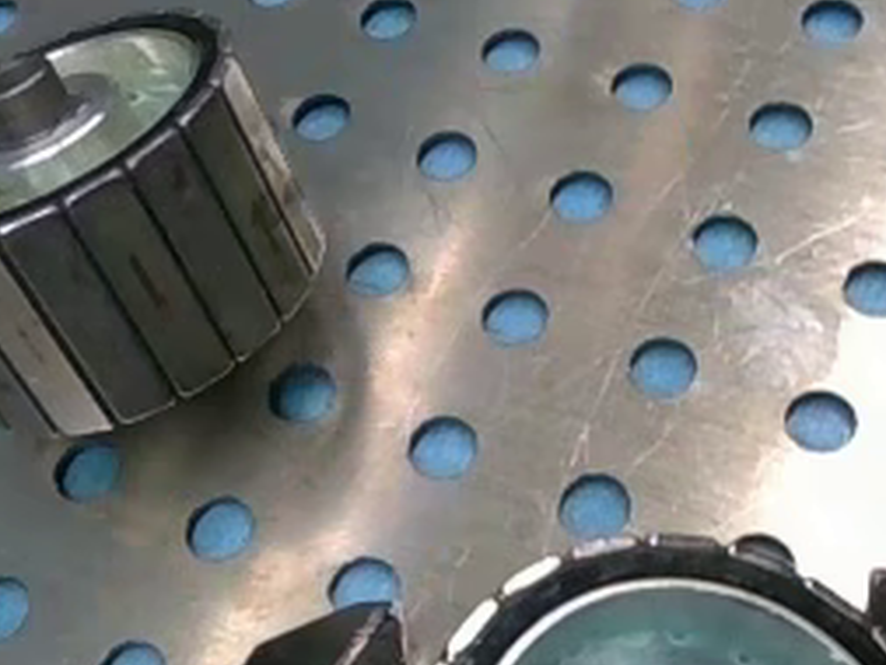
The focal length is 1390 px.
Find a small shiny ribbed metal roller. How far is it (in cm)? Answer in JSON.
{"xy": [96, 225], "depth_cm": 11.0}
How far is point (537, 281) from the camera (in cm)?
13.6
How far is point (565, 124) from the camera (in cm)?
14.5
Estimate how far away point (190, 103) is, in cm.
11.4
